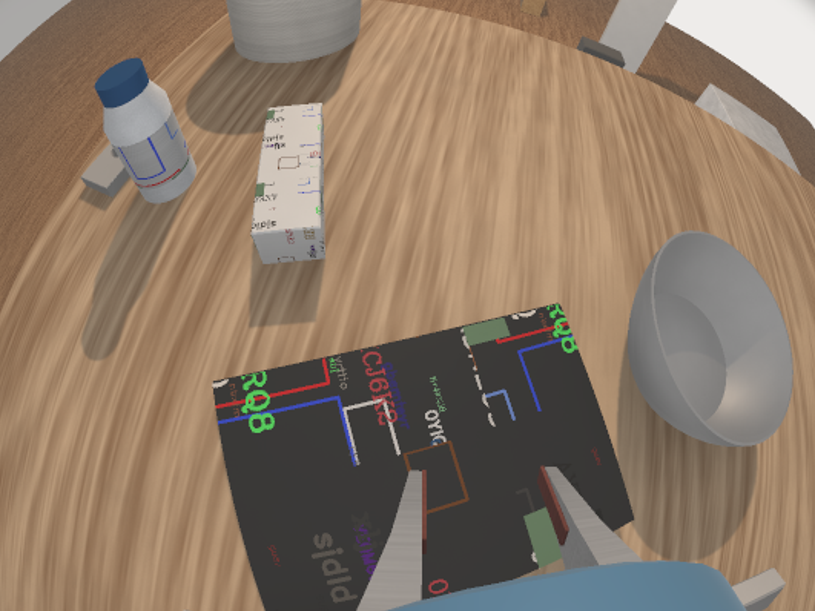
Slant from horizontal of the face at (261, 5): 90°
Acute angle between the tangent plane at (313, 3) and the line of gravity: 0°
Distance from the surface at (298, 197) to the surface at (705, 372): 27.1 cm
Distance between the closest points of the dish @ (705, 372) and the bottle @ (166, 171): 27.7 cm
